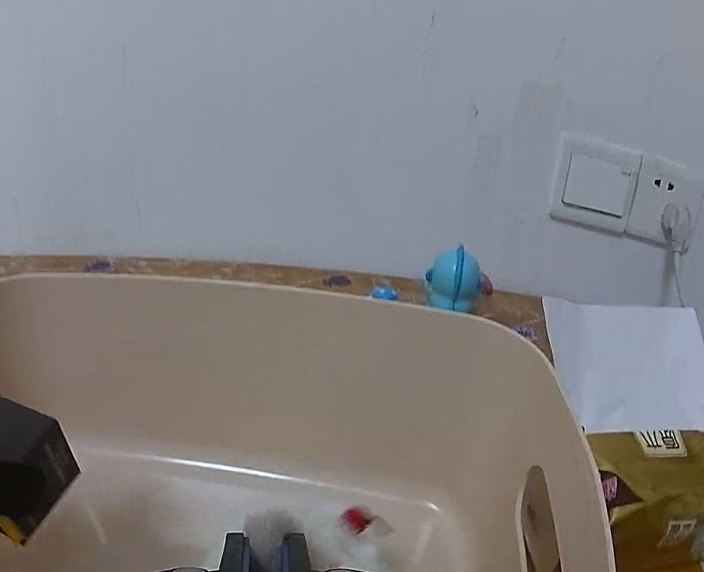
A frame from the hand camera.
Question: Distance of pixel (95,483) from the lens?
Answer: 0.288 m

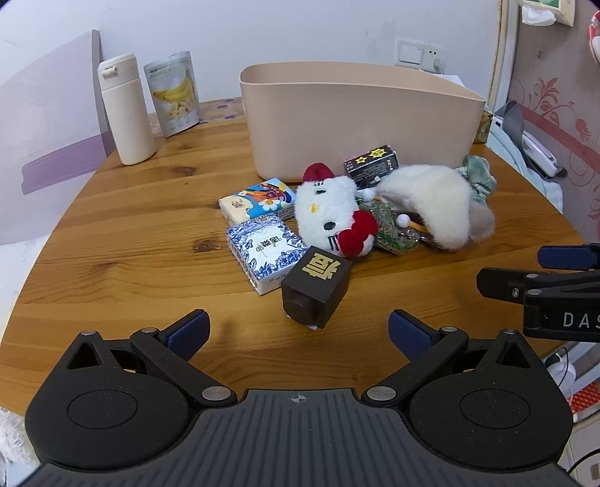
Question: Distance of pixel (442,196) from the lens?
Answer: 0.204 m

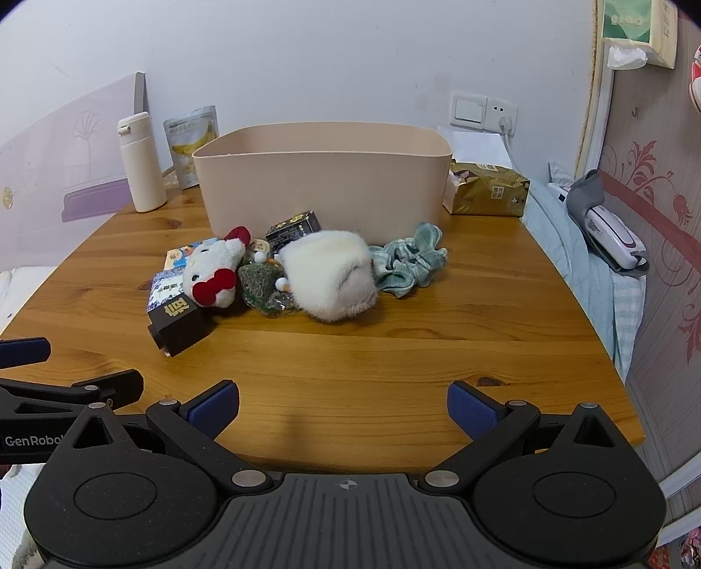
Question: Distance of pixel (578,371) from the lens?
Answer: 0.227 m

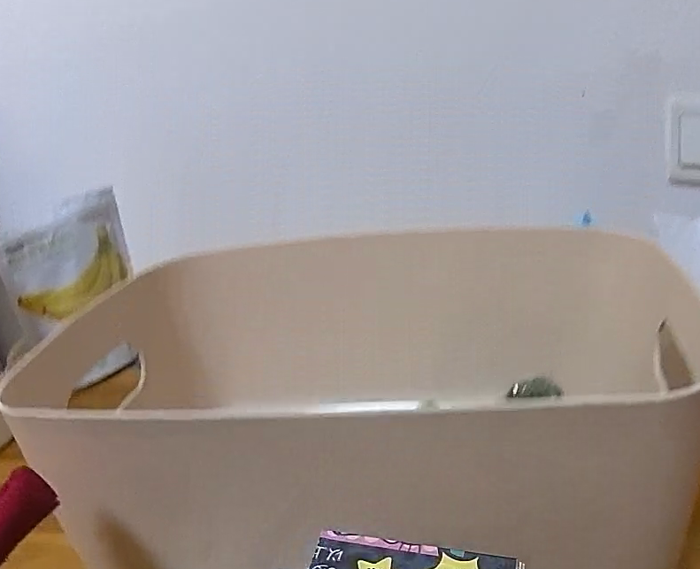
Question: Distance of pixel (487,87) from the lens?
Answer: 0.611 m

